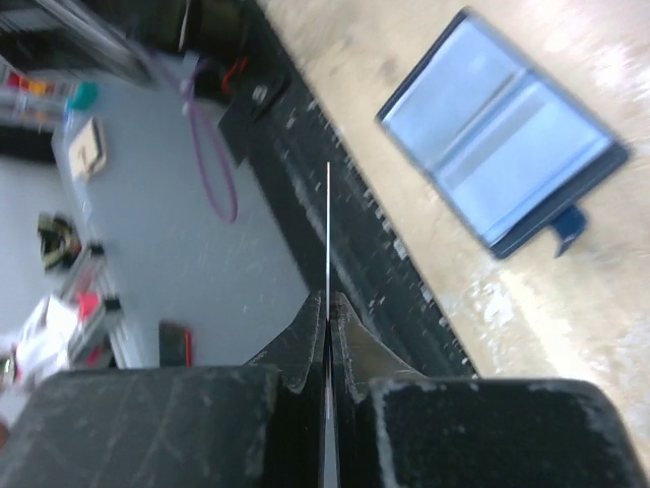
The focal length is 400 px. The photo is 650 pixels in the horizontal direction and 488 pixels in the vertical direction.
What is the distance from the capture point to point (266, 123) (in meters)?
0.426

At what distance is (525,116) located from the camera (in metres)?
0.261

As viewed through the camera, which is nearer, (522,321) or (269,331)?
(522,321)

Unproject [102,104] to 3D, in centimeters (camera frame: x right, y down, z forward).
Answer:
(-39.7, -25.1, 68.0)

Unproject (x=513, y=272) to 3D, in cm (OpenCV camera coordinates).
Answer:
(12.8, 1.6, 28.2)

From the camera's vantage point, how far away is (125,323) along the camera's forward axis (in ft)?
2.192

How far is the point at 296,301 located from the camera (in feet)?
1.344

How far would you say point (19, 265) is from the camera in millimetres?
2147

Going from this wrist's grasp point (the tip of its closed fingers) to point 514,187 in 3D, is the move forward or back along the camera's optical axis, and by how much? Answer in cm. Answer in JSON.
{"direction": "forward", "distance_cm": 11.8}

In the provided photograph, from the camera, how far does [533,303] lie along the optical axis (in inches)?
10.81

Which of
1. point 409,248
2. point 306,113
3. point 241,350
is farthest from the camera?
point 241,350

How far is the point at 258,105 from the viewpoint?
42.6 cm

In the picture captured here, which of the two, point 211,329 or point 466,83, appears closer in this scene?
point 466,83

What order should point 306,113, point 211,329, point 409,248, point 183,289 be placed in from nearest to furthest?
point 409,248 < point 306,113 < point 211,329 < point 183,289

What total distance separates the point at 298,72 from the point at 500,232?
25.4 centimetres

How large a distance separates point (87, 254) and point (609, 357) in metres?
0.751

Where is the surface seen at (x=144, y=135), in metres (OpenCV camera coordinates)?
(-0.280, -0.170, 0.591)

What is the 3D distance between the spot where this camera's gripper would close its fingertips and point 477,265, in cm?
18.4

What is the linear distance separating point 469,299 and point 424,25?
0.711 ft

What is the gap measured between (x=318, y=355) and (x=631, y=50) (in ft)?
0.887

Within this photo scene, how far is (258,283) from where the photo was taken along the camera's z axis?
17.50 inches

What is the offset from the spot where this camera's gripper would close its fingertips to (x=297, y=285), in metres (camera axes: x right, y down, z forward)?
(-0.035, 0.018, 0.258)

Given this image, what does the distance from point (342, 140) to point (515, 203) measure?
6.62 inches

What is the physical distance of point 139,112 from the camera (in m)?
0.598

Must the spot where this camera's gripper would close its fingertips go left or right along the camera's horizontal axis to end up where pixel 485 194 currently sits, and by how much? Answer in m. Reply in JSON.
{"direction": "right", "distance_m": 0.109}

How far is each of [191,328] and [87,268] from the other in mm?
316

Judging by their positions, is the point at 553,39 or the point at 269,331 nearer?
the point at 553,39
